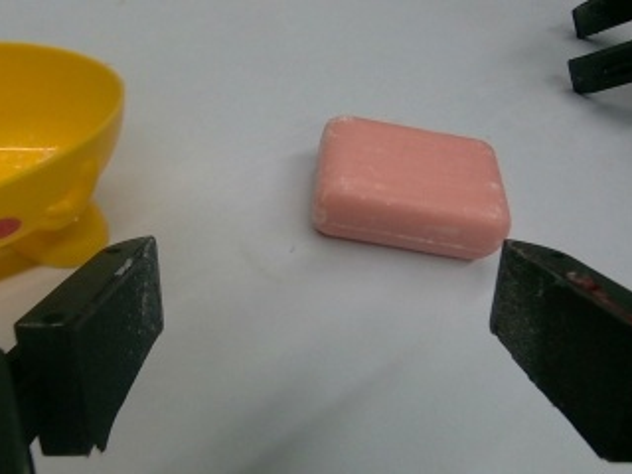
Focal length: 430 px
Next, the distance between the pink rectangular soap bar at (407, 188) and the white table at (261, 378). 0.090 m
Any idea how far point (291, 97) is from point (95, 309)? 0.194 m
Do you think point (421, 164) or the white table at (261, 378) is closer to the camera? the white table at (261, 378)
I want to know how far the pink rectangular soap bar at (407, 188) is from the camera. 0.170 m
What depth does the camera see point (253, 166) at? 0.201 m
How far is it from point (253, 166) over to point (421, 164)? 0.076 m
the camera and point (113, 273) more than 0.1 m apart? Answer yes or no. no
How long would a straight line from point (307, 50) to point (178, 316) be? 0.190 m
